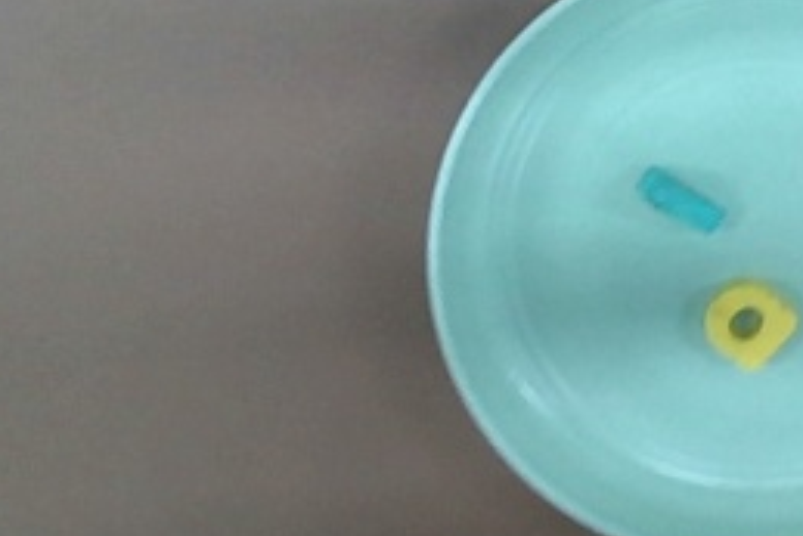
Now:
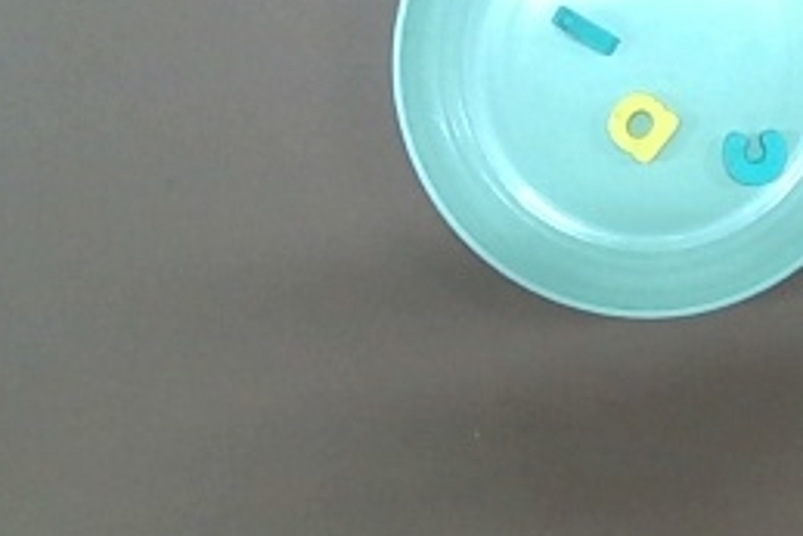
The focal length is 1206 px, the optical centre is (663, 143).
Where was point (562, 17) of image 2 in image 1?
[652, 182]
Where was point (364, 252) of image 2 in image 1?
[382, 451]
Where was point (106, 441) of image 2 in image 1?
out of view
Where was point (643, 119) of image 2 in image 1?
[750, 317]
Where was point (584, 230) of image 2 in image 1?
[661, 453]
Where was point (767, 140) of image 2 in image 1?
out of view
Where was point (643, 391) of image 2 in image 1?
out of view
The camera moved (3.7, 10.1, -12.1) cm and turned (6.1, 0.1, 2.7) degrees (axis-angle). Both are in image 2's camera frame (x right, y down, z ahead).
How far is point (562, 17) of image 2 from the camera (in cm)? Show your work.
Match in image 1: (652, 182)
Lens distortion: small
Corrected for the turn = (652, 182) rotated by (-6.1, -0.1, -2.7) degrees = (655, 312)
Shift in y = 312 − 17 = 295 px
Pixels from centre = 312 − 143 = 169 px
Depth = (focal length × move down − pixels from centre × move ahead) / shift = (1206 × 10.1 − 169 × (-12.1)) / 295 = (12180.6 − (-2044.9)) / 295 = 14225.5 / 295 = 48.2 cm
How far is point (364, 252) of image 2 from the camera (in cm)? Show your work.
Match in image 1: (382, 451)
Lens distortion: small
Corrected for the turn = (382, 451) rotated by (-6.1, -0.1, -2.7) degrees = (388, 606)
Shift in y = 606 − 252 = 354 px
Pixels from centre = 606 − 143 = 463 px
Depth = (focal length × move down − pixels from centre × move ahead) / shift = (1206 × 10.1 − 463 × (-12.1)) / 354 = (12180.6 − (-5602.3)) / 354 = 17782.9 / 354 = 50.2 cm
